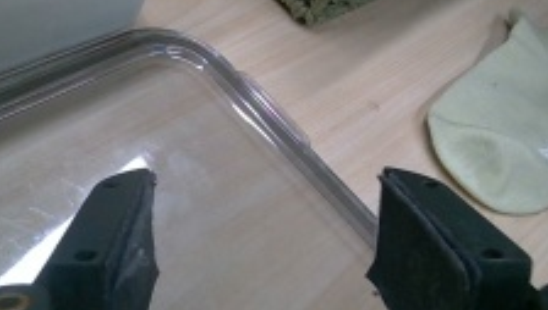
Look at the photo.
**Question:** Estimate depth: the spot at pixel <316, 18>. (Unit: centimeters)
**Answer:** ~25.5 centimeters

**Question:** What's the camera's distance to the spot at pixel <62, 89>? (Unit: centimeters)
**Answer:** ~18.0 centimeters

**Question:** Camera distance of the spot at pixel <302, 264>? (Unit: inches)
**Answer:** ~7.3 inches

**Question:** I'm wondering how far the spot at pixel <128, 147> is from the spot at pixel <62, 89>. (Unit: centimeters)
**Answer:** ~3.1 centimeters

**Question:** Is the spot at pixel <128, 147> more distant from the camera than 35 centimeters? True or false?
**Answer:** false

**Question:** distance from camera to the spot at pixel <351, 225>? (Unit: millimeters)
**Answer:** ~204 millimeters

